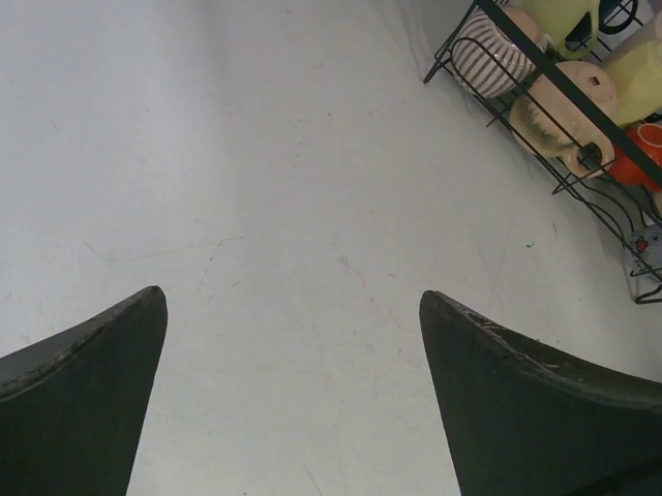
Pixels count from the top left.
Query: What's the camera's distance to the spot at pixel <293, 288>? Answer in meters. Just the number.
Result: 0.477
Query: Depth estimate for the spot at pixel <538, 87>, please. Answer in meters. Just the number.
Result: 0.525
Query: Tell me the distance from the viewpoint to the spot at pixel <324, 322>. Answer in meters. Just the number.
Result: 0.474
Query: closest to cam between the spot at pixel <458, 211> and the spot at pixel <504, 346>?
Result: spot at pixel <504, 346>
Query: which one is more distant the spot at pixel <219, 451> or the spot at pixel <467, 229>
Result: spot at pixel <467, 229>
